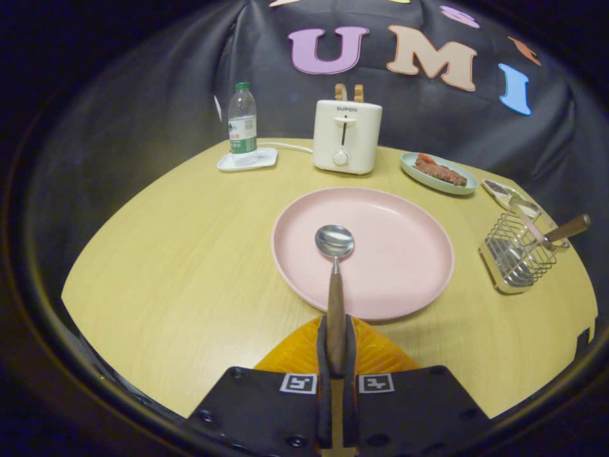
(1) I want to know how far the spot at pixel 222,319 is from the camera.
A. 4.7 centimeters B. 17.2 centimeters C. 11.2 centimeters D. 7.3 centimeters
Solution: B
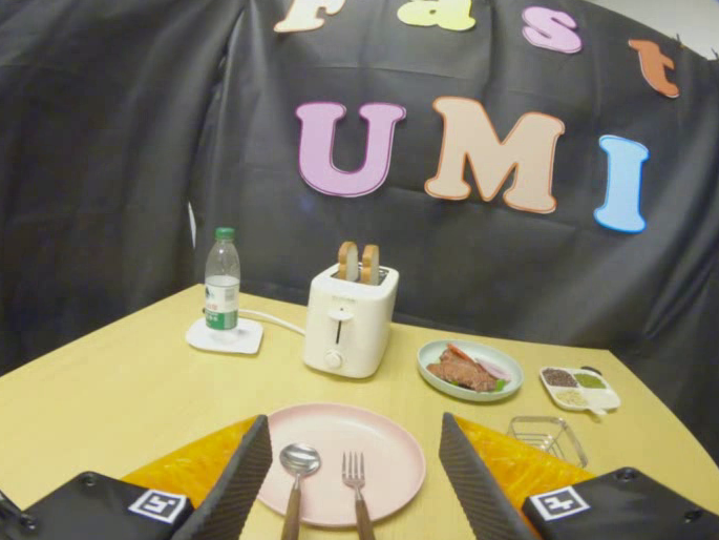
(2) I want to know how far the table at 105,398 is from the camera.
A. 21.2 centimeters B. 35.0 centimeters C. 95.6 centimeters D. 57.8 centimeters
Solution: B
